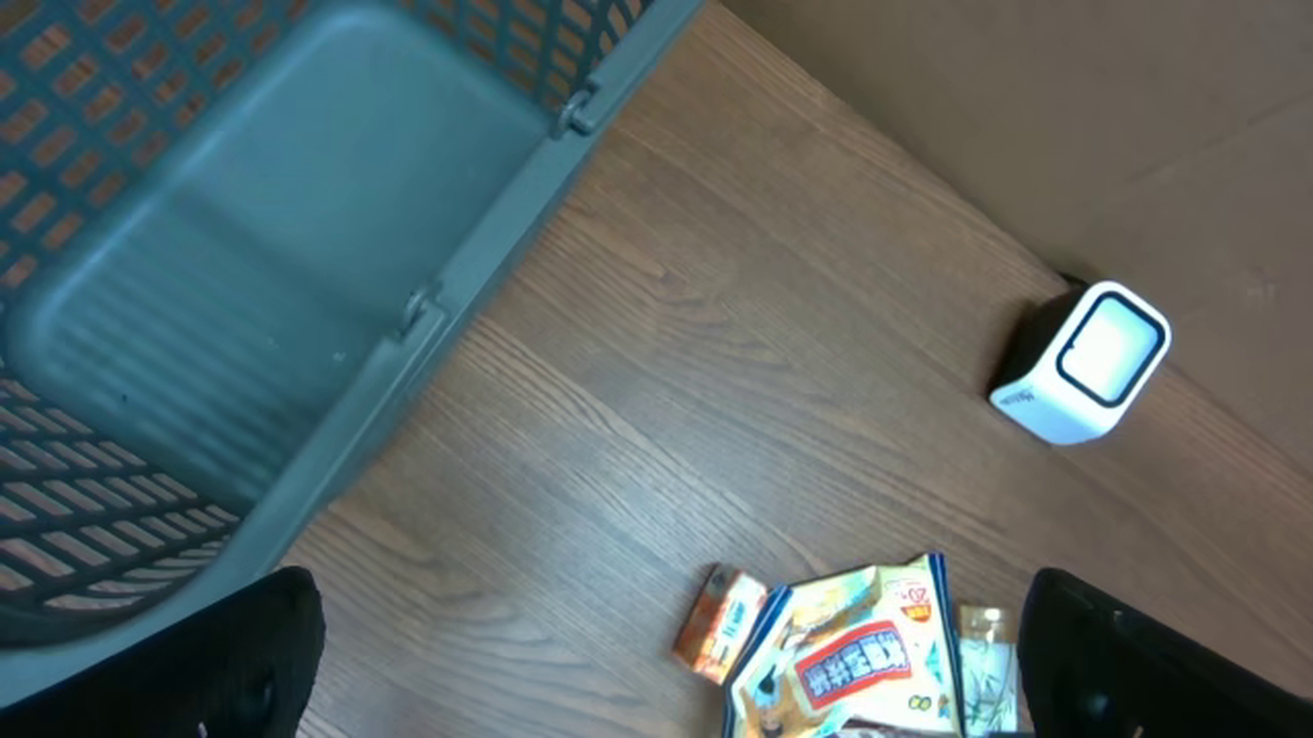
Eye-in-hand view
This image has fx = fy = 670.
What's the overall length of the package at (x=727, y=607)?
0.077 metres
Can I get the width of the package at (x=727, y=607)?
0.042 metres
